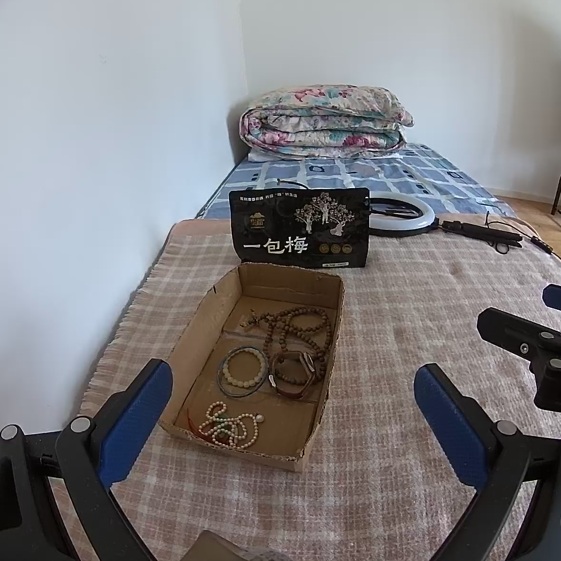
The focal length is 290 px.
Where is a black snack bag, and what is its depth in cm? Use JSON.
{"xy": [306, 228], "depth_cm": 49.1}
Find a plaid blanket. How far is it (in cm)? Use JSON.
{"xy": [377, 498], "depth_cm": 21.9}
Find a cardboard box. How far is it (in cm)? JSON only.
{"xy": [259, 288], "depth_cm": 45.0}
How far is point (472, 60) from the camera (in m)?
1.121
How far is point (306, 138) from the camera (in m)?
1.124
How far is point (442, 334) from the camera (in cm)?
37.6
